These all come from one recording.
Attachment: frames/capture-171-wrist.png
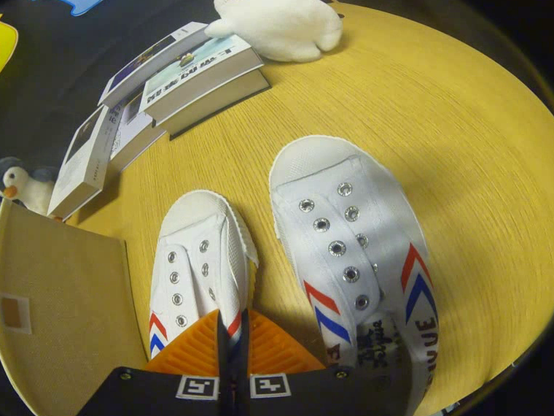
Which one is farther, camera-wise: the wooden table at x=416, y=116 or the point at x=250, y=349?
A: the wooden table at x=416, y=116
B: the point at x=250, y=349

A: the wooden table at x=416, y=116

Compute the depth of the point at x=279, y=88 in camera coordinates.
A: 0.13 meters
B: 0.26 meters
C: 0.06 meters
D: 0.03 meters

B: 0.26 meters

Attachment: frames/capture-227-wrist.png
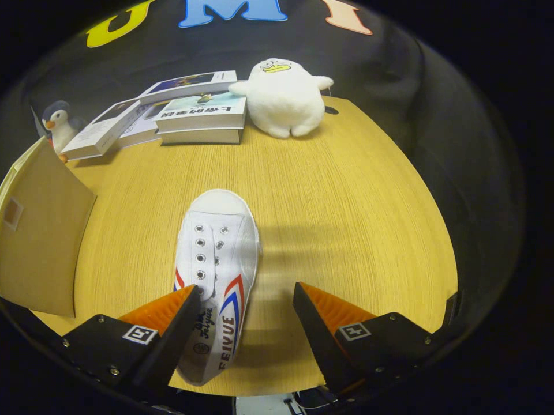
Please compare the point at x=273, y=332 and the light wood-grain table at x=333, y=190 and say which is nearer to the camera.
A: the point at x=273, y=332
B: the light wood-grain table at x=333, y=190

A: the point at x=273, y=332

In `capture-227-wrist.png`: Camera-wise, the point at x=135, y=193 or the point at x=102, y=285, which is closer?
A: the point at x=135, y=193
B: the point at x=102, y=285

B: the point at x=102, y=285

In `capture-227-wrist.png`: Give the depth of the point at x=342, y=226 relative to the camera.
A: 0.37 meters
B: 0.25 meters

B: 0.25 meters

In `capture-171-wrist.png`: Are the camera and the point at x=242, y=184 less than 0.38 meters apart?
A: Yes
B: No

A: Yes

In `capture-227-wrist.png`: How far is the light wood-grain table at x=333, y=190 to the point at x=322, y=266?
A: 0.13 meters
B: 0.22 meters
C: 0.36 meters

A: 0.13 meters

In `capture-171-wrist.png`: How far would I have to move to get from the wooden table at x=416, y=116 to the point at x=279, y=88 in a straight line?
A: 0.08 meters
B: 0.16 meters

B: 0.16 meters

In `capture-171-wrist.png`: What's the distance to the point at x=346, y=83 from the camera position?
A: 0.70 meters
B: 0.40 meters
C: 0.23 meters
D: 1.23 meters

C: 0.23 meters

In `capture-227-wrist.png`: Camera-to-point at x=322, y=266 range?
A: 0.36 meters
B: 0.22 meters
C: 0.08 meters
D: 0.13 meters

B: 0.22 meters

